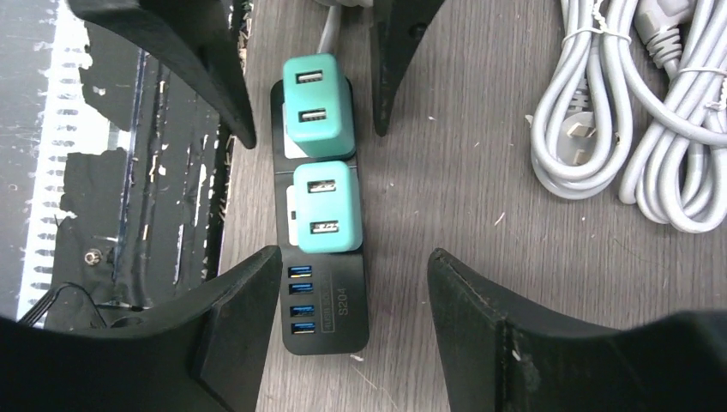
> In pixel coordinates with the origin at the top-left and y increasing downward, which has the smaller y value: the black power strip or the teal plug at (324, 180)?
The teal plug
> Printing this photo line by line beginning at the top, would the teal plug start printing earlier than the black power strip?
Yes
